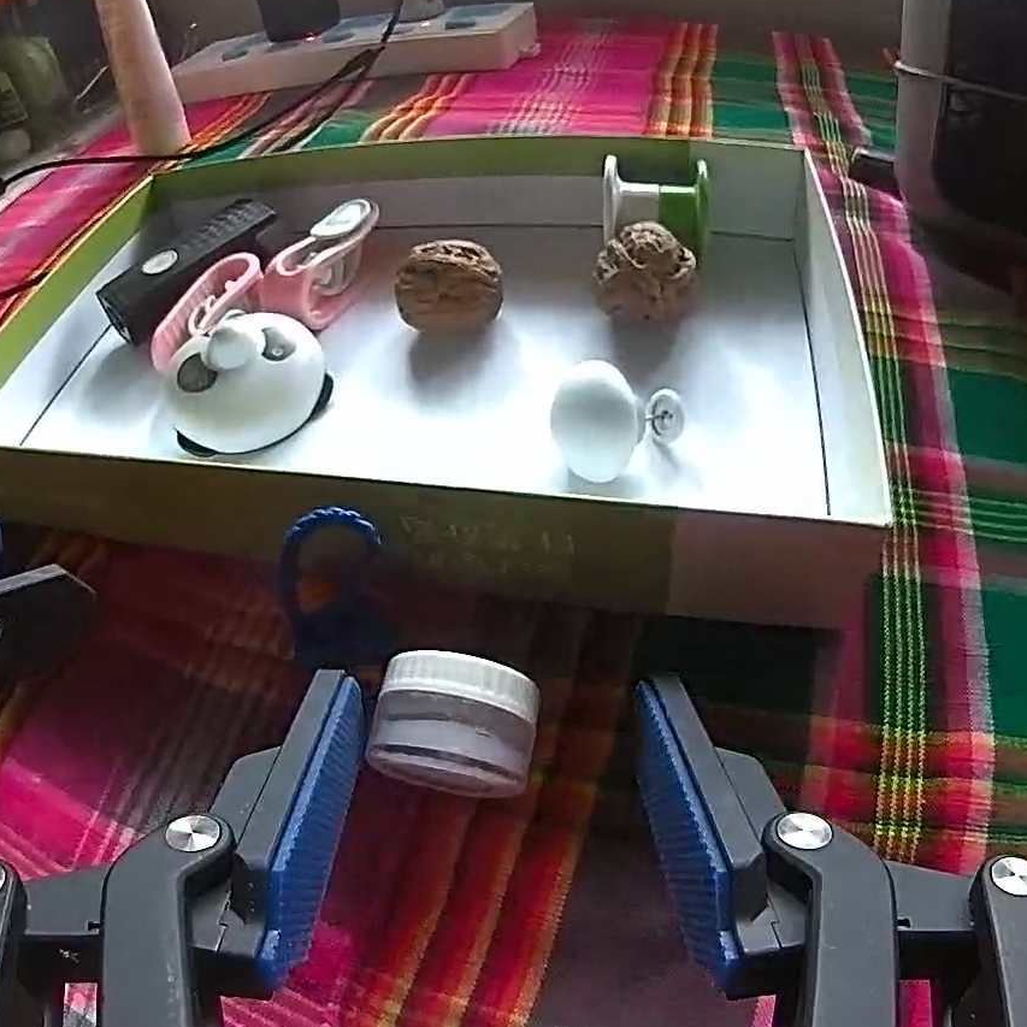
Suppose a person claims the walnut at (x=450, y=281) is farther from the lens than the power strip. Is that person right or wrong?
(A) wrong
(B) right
(A) wrong

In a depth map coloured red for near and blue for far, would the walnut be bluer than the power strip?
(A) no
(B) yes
(A) no

